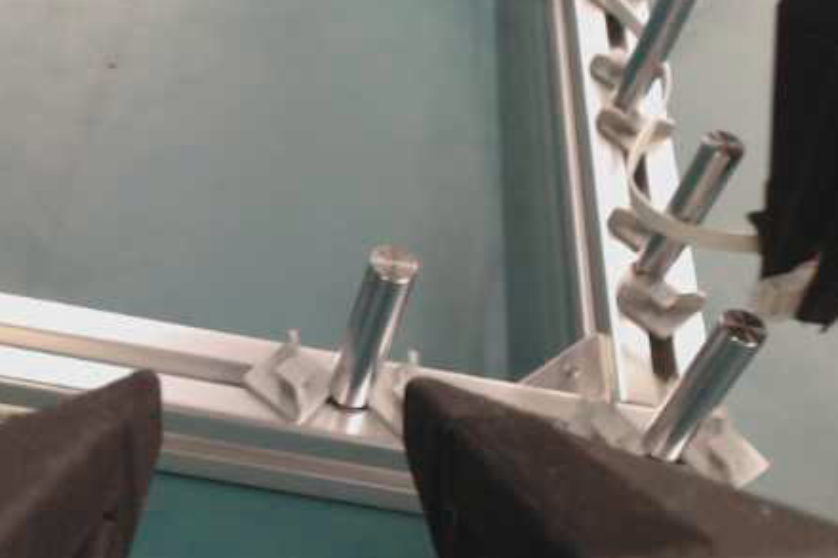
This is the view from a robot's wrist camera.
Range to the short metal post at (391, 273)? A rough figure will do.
In this image, the depth of the short metal post at (391, 273) is roughly 29 centimetres.
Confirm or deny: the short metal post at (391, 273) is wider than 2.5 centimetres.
no
